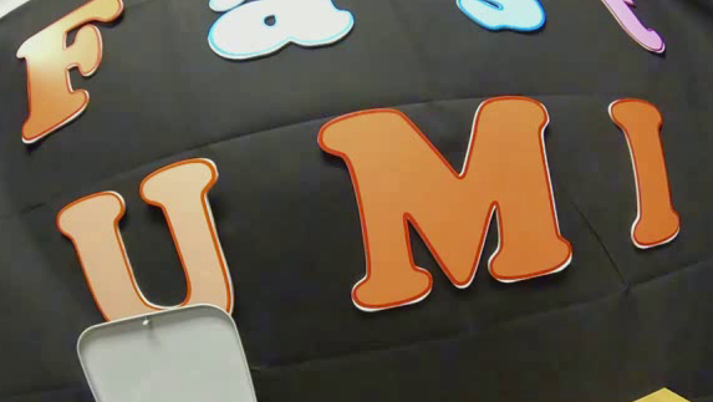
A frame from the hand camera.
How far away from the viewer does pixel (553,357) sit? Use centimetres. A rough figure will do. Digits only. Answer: 62
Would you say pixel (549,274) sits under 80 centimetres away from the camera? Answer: yep
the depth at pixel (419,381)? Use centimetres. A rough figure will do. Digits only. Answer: 60
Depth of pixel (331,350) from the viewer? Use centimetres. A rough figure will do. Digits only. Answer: 58
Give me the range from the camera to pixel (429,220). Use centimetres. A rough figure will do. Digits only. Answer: 58
